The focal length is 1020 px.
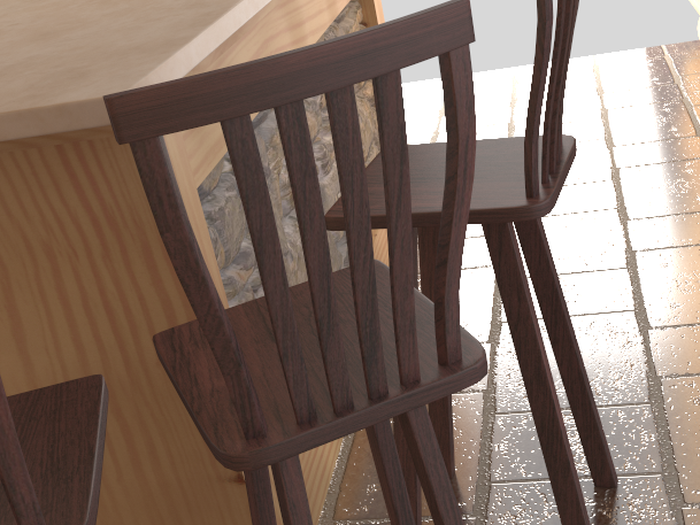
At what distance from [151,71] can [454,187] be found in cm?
49

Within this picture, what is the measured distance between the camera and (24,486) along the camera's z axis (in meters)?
1.10

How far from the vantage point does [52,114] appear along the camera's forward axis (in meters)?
1.34

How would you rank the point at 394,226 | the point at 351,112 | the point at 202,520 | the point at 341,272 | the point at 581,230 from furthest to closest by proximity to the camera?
the point at 581,230
the point at 202,520
the point at 341,272
the point at 394,226
the point at 351,112

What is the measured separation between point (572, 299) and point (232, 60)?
152cm

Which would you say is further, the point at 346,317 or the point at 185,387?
the point at 346,317

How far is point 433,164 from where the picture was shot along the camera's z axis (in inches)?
81.2

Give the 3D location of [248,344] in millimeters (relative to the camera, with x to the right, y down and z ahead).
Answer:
(-149, 120, 1498)

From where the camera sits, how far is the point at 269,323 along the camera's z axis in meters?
1.55

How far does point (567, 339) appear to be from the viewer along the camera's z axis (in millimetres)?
2198

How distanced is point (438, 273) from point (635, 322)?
6.32 feet

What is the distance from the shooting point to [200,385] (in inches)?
55.5

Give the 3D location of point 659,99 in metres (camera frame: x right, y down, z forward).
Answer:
(1.49, -0.78, 4.92)

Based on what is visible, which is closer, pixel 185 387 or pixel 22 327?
pixel 185 387

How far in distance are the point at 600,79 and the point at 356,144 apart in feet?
15.0

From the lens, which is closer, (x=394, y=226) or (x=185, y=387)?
(x=394, y=226)

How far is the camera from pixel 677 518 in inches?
87.8

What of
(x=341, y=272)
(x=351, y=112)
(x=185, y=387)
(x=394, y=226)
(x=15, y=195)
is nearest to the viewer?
(x=351, y=112)

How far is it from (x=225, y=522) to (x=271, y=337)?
0.70m

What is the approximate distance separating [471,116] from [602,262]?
2.40 metres

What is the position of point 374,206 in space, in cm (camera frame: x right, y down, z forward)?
(5, -11, 192)

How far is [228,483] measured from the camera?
6.58 feet

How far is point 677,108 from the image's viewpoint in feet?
15.6
